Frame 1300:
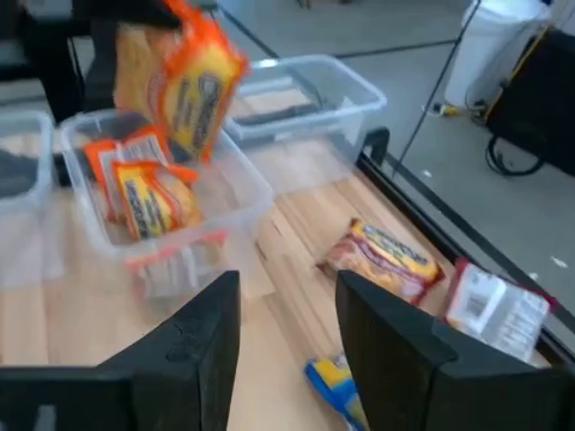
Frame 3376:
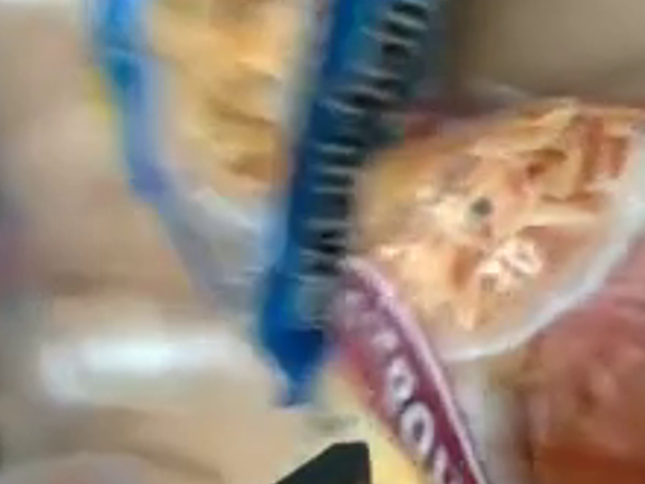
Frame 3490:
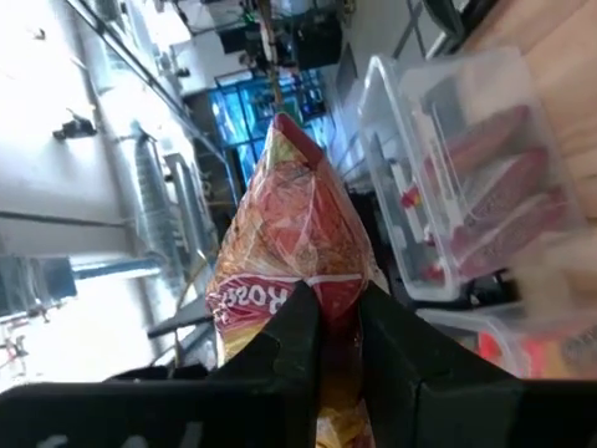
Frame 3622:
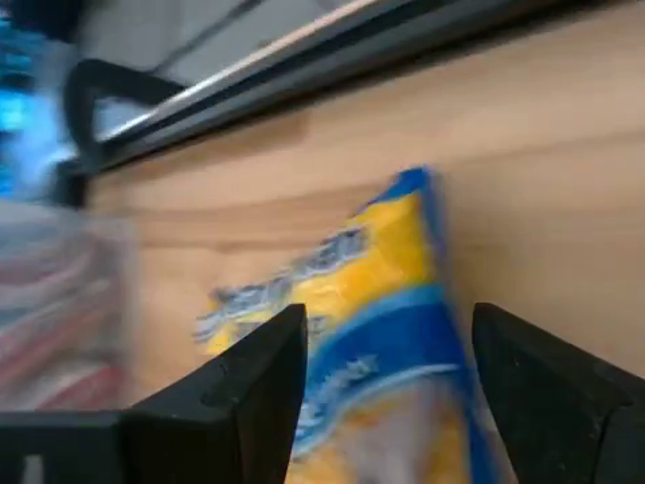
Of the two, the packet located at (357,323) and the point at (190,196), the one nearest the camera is the packet located at (357,323).
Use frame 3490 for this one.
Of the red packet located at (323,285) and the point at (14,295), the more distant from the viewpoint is the point at (14,295).
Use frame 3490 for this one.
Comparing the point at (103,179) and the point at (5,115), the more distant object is the point at (103,179).
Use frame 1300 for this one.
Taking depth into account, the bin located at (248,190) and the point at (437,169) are 1.943 meters apart.
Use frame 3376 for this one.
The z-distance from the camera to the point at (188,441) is 0.327 meters.
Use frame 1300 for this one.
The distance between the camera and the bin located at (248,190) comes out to 0.443 meters.
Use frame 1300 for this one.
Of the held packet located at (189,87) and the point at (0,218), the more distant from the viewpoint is the point at (0,218).
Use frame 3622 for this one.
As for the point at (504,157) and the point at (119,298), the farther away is the point at (119,298).
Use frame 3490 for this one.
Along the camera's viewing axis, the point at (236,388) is 0.035 meters out.
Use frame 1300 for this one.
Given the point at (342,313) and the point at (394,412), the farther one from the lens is the point at (342,313).
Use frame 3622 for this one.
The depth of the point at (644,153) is 0.102 meters.
